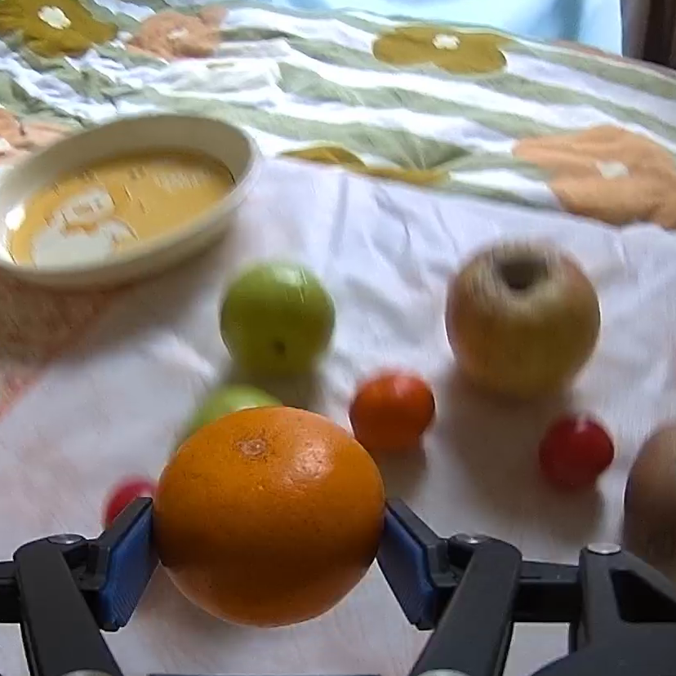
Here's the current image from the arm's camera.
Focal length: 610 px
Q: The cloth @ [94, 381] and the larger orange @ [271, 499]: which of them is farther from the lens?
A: The cloth.
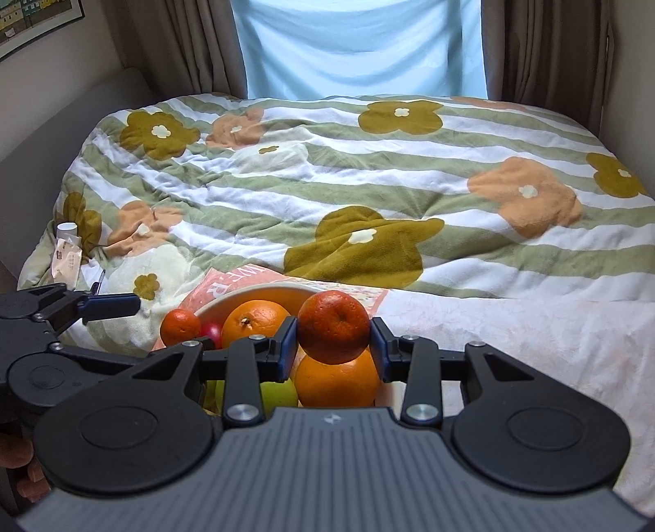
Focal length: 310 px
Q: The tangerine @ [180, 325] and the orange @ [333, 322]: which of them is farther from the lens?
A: The tangerine.
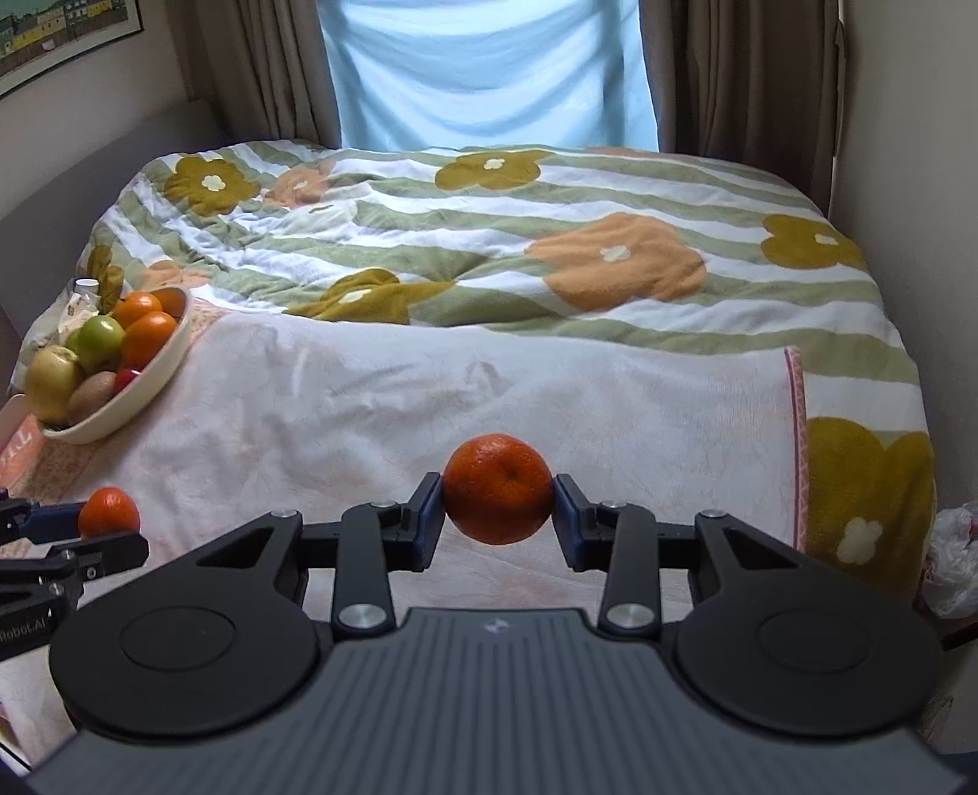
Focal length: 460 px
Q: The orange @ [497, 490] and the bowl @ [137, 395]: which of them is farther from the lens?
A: The bowl.
